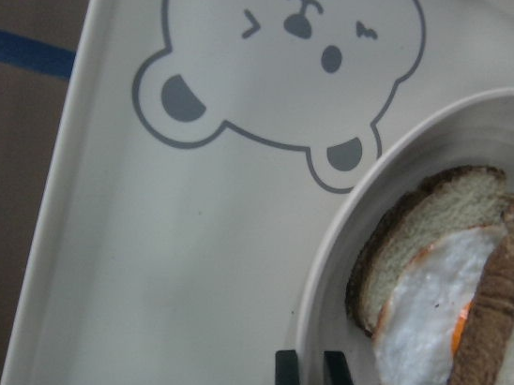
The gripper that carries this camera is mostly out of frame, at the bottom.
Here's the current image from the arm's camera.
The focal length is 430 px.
Q: How far must the arm move sideways so the gripper is aligned with the bread at pixel (458, 199)? Roughly is fine. Tell me briefly.
A: 6 cm to the right or so.
Q: If we only count the gripper's forward direction, how far is the bread at pixel (458, 199) from the fingertips? Roughly is fine. Tell me briefly.
A: It's 2 cm.
Q: What planar move lines the claw up with the egg-bearing slice at pixel (418, 318), no forward motion? Roughly is fine. Tell me briefly.
A: It needs 4 cm to the right and 2 cm up.
Q: Estimate the camera's range to the egg-bearing slice at pixel (418, 318). Roughly is fine. Tell me briefly.
A: 17 cm.
